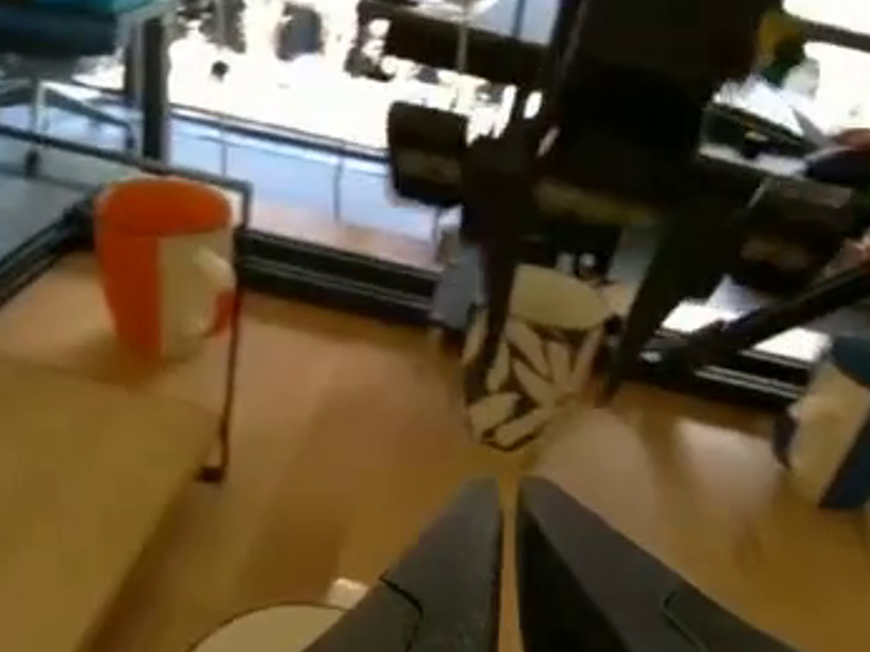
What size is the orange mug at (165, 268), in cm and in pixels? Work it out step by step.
True size ≈ 11.7 cm
Endpoints: (159, 179), (171, 357)
Apparent size = √((171 − 159)² + (357 − 179)²) = 178 px
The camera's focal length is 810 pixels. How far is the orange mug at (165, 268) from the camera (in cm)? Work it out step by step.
Distance from the camera = focal length × true size ÷ apparent size = 810 × 11.7 ÷ 178 = 53.2 cm
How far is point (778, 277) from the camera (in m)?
0.335
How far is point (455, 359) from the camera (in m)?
0.636
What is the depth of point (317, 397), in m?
0.560
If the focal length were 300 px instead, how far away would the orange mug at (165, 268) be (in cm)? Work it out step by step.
Distance from the camera = focal length × true size ÷ apparent size = 300 × 11.7 ÷ 178 = 19.7 cm
